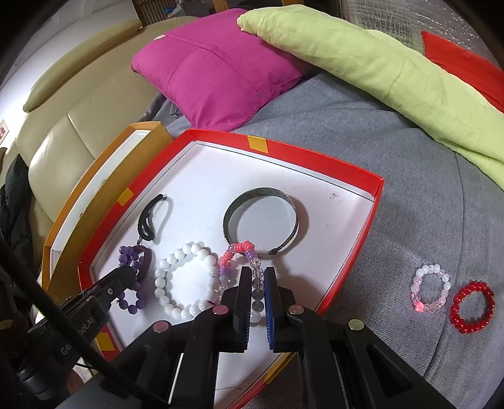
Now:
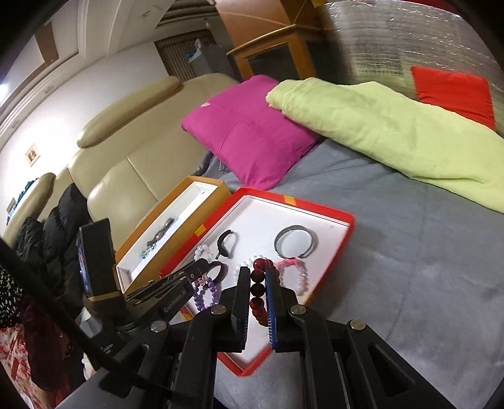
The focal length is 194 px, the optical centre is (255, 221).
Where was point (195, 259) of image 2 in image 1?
[118, 240]
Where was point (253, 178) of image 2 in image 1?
[207, 117]
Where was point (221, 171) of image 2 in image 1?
[172, 115]
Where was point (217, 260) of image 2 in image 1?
[140, 244]
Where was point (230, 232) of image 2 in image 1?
[162, 198]
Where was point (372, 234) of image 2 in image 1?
[401, 217]
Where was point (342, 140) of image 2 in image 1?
[343, 72]
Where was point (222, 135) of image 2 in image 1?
[173, 67]
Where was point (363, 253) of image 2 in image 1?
[389, 251]
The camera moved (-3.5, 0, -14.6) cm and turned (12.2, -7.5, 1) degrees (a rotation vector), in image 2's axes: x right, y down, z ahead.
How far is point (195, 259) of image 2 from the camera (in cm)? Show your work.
Match in image 1: (118, 240)
Lens distortion: too large to triangulate
Depth ≈ 37.1 cm
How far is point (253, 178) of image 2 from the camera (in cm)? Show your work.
Match in image 1: (207, 117)
Lens distortion: too large to triangulate
Depth ≈ 44.7 cm
